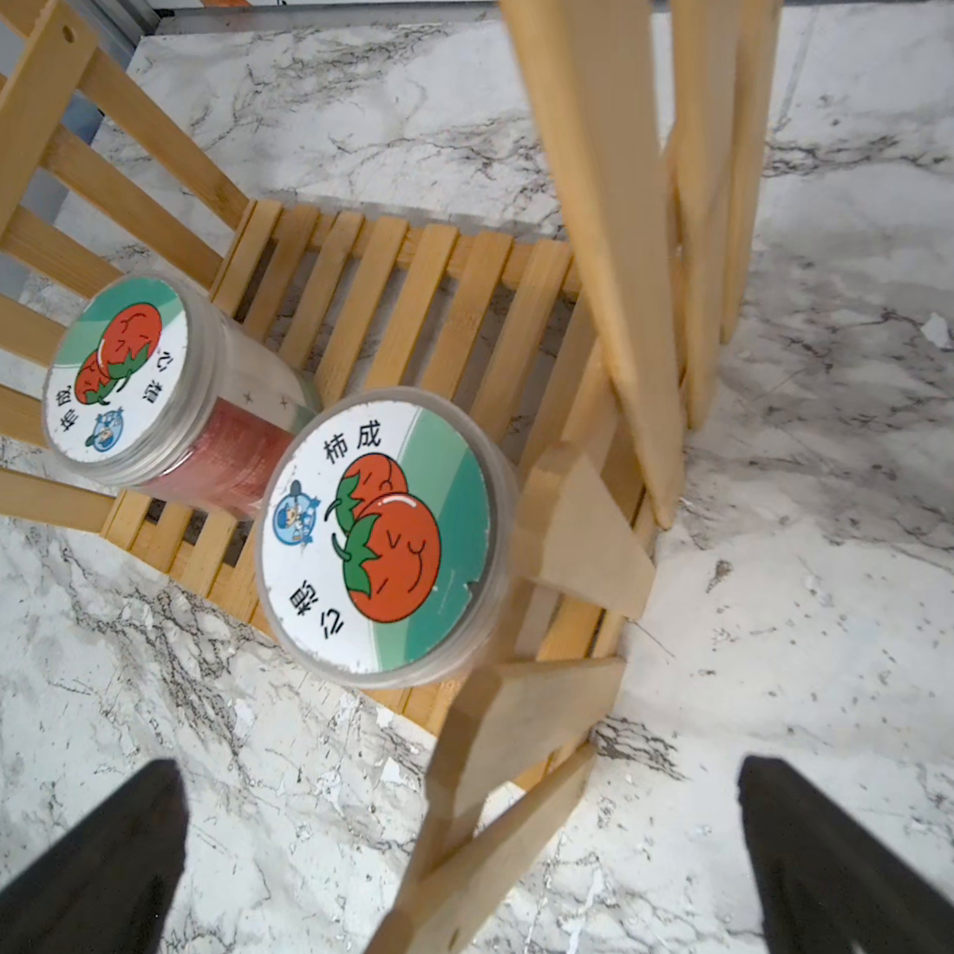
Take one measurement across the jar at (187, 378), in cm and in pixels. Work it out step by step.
Actual size: about 7.1 cm
Edge pixels: (121, 487), (225, 316)
Apparent size = sqrt((225 - 121)^2 + (487 - 316)^2) = 200 px
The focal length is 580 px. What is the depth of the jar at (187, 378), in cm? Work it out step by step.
Distance = focal length * actual size / apparent size = 580 * 7.1 / 200 = 20.6 cm
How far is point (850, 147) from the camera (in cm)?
25.3
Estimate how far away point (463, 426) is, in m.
0.161
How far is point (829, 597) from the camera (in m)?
0.214
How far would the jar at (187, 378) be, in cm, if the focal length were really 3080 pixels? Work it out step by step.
Distance = focal length * actual size / apparent size = 3080 * 7.1 / 200 = 109.3 cm
